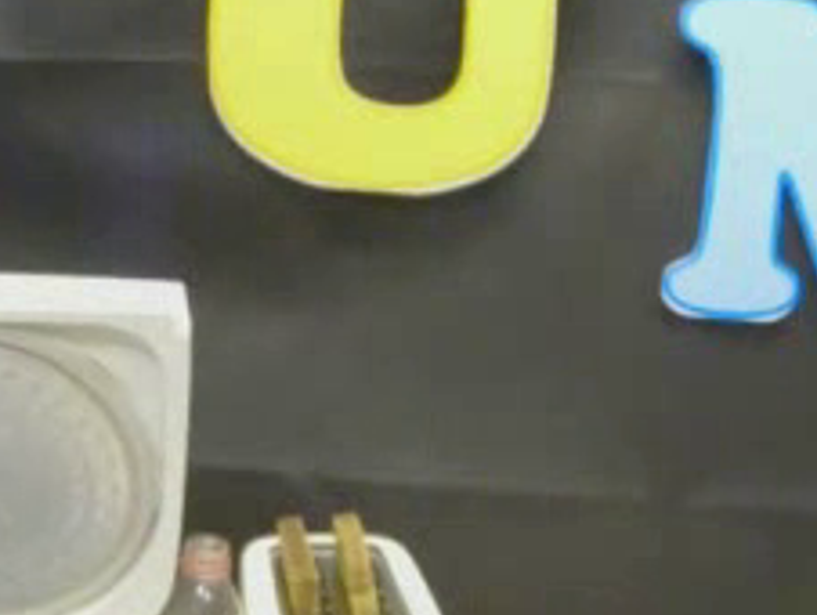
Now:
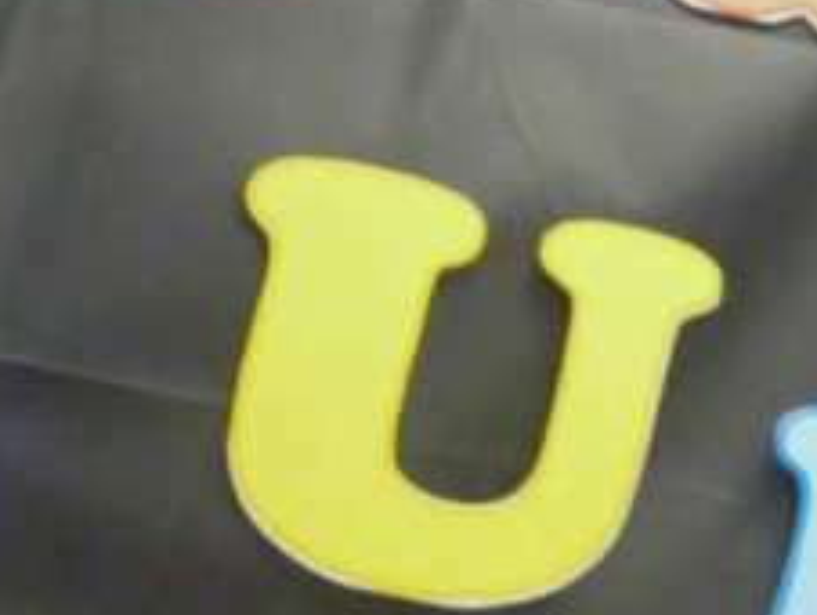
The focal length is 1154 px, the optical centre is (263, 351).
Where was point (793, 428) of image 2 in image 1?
[694, 12]
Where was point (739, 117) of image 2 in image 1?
out of view
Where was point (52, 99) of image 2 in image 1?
out of view
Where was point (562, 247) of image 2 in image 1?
out of view
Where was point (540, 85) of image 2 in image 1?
out of view
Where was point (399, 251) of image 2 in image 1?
out of view
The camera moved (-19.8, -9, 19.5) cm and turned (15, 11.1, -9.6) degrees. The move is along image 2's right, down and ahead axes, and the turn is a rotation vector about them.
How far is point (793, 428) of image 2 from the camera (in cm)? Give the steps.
In image 1: (694, 12)
Lens distortion: too large to triangulate
Depth by eye ≈ 83.3 cm
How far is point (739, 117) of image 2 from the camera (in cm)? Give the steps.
In image 1: out of view, so can't triangulate
Depth by eye ≈ 88.6 cm
